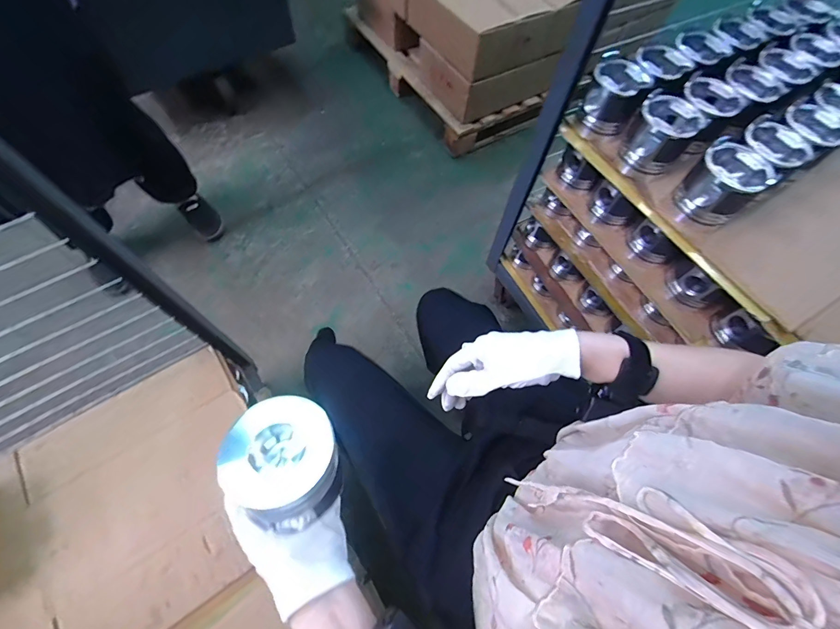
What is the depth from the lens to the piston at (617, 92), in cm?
67.8
